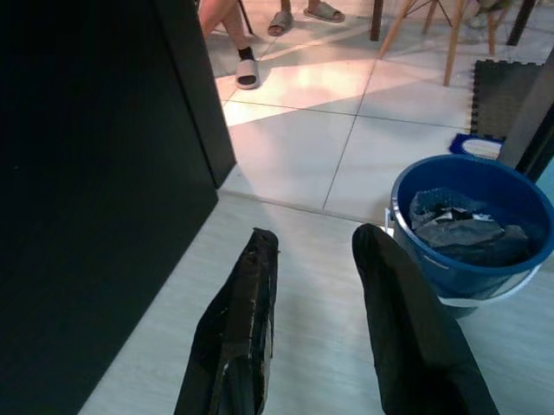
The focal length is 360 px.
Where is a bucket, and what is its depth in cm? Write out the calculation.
Pixel: (476, 293)
Edge pixels: (426, 159), (522, 287)
Size in pixels = √((522 − 426)² + (287 − 159)²) = 160 px
True size ≈ 31.0 cm
Distance from the camera = focal length × true size / size in pixels = 360 × 31.0 / 160 = 69.8 cm
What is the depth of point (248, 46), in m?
1.534
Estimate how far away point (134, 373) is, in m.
0.787
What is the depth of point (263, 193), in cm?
110.0
